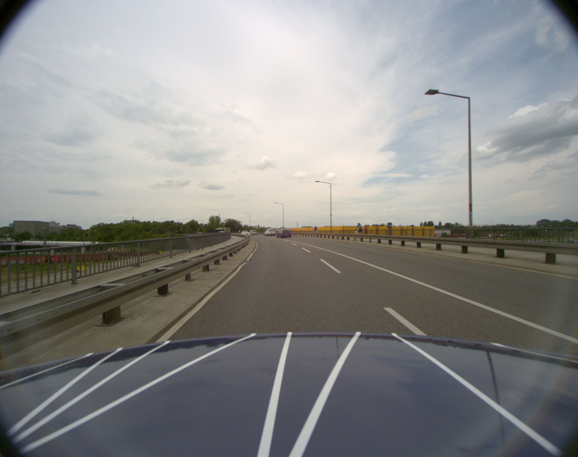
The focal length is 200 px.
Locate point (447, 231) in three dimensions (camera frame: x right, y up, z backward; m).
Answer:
(9.74, -0.05, -12.53)

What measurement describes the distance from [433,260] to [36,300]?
1263 cm

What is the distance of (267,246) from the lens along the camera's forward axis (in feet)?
63.5

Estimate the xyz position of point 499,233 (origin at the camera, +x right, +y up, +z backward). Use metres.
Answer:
(10.01, -0.11, -9.70)

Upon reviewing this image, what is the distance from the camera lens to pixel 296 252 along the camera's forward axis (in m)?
13.8

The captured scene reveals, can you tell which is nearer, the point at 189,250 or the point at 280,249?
the point at 189,250

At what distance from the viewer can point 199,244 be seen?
45.8ft

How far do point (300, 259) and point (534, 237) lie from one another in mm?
9967

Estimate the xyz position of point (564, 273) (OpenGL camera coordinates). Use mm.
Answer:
(7423, -1158, -5491)

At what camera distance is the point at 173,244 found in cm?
1024

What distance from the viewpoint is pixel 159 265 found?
8672 mm

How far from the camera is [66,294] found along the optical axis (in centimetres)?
497

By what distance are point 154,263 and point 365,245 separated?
1360cm

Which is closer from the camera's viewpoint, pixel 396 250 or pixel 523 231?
pixel 523 231

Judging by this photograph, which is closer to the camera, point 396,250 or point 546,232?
point 546,232

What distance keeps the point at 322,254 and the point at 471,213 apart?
865cm

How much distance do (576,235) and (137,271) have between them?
1598cm

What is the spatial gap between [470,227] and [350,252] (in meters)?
6.71

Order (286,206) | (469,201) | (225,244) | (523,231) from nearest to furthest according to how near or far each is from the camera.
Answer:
(523,231) < (469,201) < (225,244) < (286,206)

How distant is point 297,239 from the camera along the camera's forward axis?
29.0 metres

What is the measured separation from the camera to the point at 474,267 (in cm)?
698

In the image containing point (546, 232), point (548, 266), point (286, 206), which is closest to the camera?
point (548, 266)

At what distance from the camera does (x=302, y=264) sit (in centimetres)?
919
